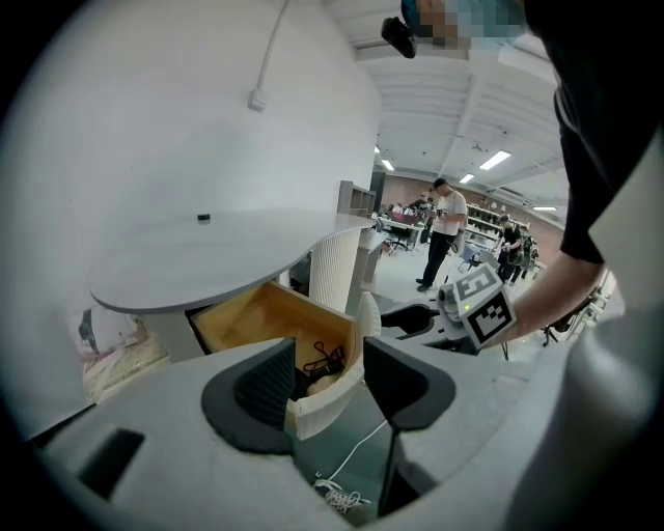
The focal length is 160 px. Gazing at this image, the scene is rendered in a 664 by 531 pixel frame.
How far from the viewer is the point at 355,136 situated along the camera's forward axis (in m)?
1.488

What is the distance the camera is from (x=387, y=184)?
5.472m

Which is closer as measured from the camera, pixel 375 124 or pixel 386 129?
pixel 375 124

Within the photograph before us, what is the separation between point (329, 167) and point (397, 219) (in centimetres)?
365.2

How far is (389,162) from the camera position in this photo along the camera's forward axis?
16.526ft

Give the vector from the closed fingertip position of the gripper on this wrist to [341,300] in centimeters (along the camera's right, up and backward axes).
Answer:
(6.0, -22.8, -103.8)

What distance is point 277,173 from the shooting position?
845 mm

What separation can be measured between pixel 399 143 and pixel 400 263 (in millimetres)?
3479

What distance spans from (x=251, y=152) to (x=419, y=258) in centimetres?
440.4

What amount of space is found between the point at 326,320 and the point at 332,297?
721 mm

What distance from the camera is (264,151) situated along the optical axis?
710 millimetres

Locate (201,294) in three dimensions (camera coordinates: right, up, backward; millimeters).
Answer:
(-151, -36, -148)

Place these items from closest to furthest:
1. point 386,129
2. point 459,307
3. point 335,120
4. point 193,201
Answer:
point 459,307
point 193,201
point 335,120
point 386,129

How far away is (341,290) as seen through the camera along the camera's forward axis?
1.095 m

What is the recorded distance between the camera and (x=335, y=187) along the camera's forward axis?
57.97 inches

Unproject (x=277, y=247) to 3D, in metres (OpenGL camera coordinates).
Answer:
(-0.112, 0.031, -0.307)

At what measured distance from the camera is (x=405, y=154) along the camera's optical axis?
429.5cm

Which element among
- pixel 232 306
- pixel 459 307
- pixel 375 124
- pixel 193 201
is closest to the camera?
pixel 459 307

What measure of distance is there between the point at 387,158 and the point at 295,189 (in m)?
5.624

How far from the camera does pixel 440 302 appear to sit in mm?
211

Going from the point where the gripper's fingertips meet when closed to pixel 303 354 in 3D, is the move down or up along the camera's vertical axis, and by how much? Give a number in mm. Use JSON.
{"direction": "down", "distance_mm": 175}

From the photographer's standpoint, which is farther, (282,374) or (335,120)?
(335,120)

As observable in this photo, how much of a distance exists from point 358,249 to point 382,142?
14.080 feet

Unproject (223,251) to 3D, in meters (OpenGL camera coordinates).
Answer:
(-0.205, 0.021, -0.260)

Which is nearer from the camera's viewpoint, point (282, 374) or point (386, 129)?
point (282, 374)

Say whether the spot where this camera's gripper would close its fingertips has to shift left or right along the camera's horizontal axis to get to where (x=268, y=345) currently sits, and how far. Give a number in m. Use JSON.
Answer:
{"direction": "left", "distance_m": 0.051}

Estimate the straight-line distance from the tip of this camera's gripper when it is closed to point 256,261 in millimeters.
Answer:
192
